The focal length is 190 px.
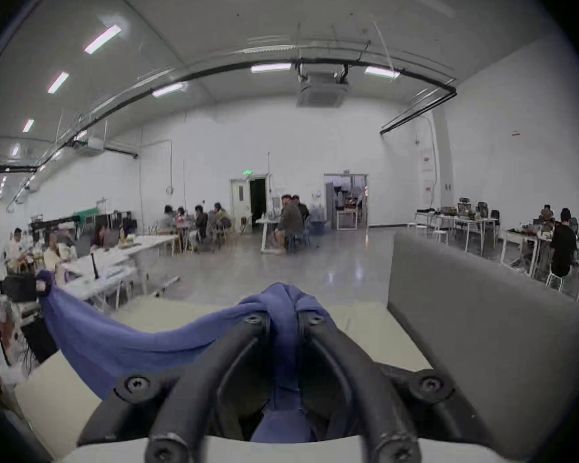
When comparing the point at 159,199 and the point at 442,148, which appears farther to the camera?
the point at 159,199

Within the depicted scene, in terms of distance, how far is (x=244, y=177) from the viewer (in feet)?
22.24

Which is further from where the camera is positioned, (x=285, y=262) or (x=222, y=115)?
(x=222, y=115)

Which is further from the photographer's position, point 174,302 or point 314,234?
point 314,234

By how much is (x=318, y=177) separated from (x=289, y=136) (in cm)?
189.1

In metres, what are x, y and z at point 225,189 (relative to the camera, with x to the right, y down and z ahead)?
(-2.423, -1.594, 6.857)

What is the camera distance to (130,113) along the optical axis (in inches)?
195.01

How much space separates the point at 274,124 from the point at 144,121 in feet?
19.86

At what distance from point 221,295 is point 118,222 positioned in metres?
7.31

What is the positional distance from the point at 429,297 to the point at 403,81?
293.42 inches

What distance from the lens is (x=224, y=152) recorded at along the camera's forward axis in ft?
21.66

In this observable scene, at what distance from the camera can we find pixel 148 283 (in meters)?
2.56

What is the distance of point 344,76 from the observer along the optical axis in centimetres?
267.5

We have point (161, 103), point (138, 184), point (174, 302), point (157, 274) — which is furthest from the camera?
point (138, 184)

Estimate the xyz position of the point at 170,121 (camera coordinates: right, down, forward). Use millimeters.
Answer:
(-5110, -4700, 6273)

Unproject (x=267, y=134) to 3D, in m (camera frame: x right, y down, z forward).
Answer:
(-0.790, -3.584, 6.504)

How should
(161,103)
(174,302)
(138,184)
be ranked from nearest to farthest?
(174,302) < (161,103) < (138,184)

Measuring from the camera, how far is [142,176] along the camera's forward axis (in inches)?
262.02

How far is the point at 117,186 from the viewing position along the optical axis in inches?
260.20

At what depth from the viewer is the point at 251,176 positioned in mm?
6764

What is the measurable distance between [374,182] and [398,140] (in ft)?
7.06

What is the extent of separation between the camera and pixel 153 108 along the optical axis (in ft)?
17.30

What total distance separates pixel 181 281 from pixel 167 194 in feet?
18.77
